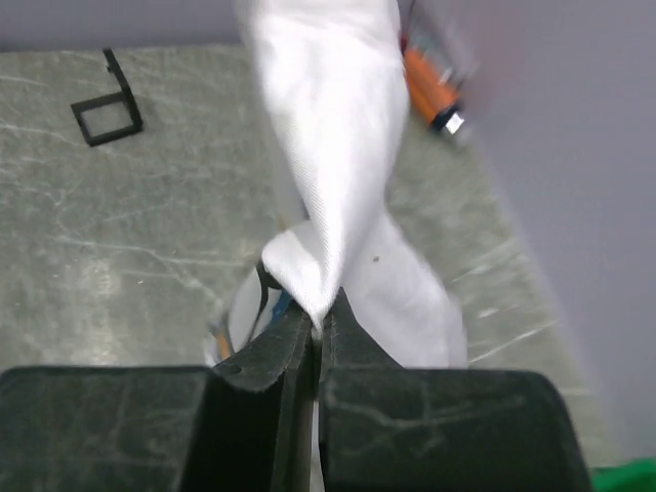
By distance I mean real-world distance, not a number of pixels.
The segment joining the point at 276,340 and the point at 604,362 has a length of 52.1 centimetres.
From the camera's viewpoint, the farther of the point at 631,164 and the point at 226,19 is the point at 226,19.
The point at 603,167 lies at roughly 42.8 centimetres from the camera.
The distance from the camera to the point at 533,366 is 49.7 centimetres.
The range from the camera to the point at 276,340 is 9.2 centimetres.
